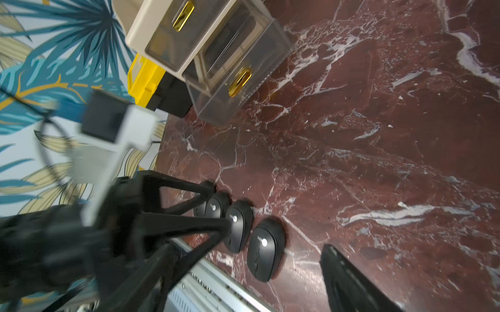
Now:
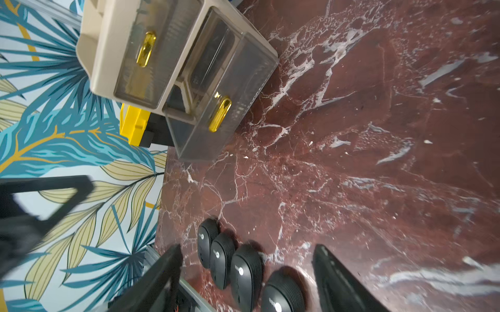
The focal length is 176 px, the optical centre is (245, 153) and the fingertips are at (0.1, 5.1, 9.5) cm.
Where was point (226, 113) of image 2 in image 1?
[245, 84]
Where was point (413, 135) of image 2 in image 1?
[381, 121]
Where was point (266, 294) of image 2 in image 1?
[255, 234]
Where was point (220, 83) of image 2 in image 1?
[241, 59]
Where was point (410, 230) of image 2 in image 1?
[368, 186]
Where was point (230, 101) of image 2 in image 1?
[250, 73]
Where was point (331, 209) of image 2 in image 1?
[315, 172]
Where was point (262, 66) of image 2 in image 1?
[276, 52]
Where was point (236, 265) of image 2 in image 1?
[231, 214]
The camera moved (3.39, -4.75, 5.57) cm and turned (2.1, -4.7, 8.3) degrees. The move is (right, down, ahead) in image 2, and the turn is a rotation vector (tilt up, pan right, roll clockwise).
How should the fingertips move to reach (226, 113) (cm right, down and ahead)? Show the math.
Same point in image 1: (245, 84)
Lens distortion: small
With the camera's turn undone = (245, 84) rotated by (-2.1, 4.7, -8.3) degrees = (250, 91)
Parallax in x = 250 - 226 = 24 px
Pixels from centre = 250 - 245 = 5 px
Depth = (focal length · move right - pixels from centre · move ahead) / parallax = (176 · 3.39 - 5 · 5.57) / 24 = (596.64 - 27.85) / 24 = 568.79 / 24 = 23.7 cm
Right of the camera ≈ -2.5 cm
Down from the camera ≈ -5.0 cm
From the fingertips = (right, down, depth) - fingertips = (-2.5, -5.0, 23.7) - (0.1, 5.1, 9.5) = (-2.6, -10.1, 14.2) cm
Would closing now pinch that exact spot? no
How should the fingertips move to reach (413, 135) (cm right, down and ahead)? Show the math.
Same point in image 1: (381, 121)
Lens distortion: small
With the camera's turn undone = (381, 121) rotated by (-2.1, 4.7, -8.3) degrees = (398, 104)
Parallax in y = 104 - 135 = -31 px
Pixels from centre = 104 - 153 = -49 px
Depth = (focal length · move down - pixels from centre · move ahead) / parallax = (176 · (-4.75) - (-49) · 5.57) / (-31) = (-836 - (-272.93)) / (-31) = -563.07 / (-31) = 18.2 cm
Right of the camera ≈ 17.5 cm
Down from the camera ≈ -1.7 cm
From the fingertips = (right, down, depth) - fingertips = (17.5, -1.7, 18.2) - (0.1, 5.1, 9.5) = (17.4, -6.8, 8.7) cm
Would closing now pinch that exact spot? no
